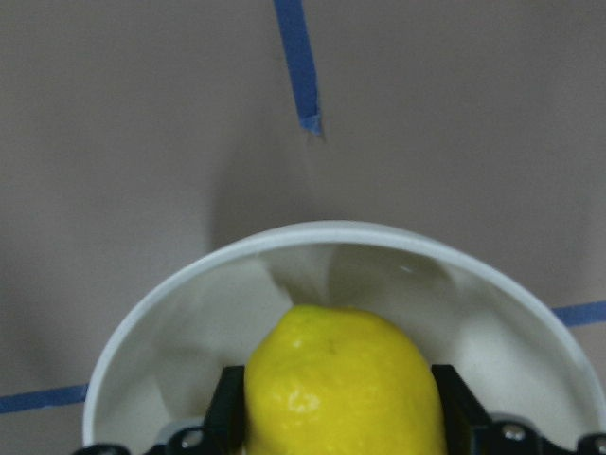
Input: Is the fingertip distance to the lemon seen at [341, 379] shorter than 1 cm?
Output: no
